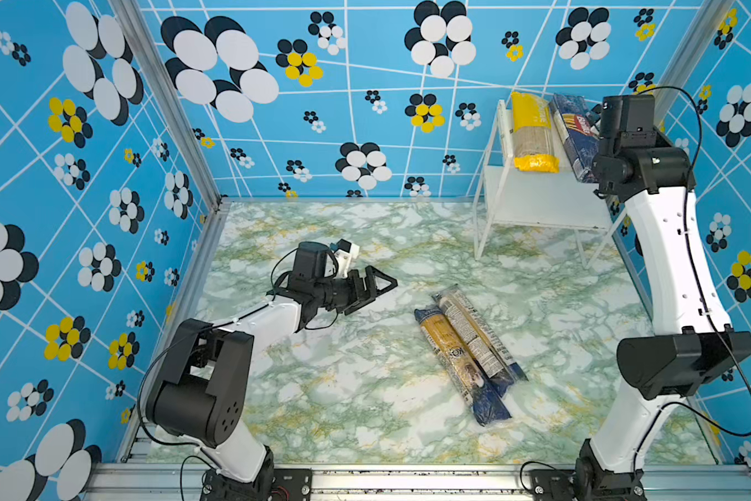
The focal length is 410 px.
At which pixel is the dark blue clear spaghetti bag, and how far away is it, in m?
(488, 404), 0.817 m
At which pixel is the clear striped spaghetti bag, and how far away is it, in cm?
(498, 364), 87.4 cm
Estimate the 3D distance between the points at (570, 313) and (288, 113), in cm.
86.3
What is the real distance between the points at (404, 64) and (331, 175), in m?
0.396
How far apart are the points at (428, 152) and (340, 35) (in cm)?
38.8
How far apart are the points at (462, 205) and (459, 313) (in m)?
0.383
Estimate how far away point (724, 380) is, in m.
0.830
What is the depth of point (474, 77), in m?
0.970
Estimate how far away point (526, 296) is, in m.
1.019
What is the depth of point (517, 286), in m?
1.038
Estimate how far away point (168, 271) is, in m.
1.032
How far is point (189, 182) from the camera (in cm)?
113.3
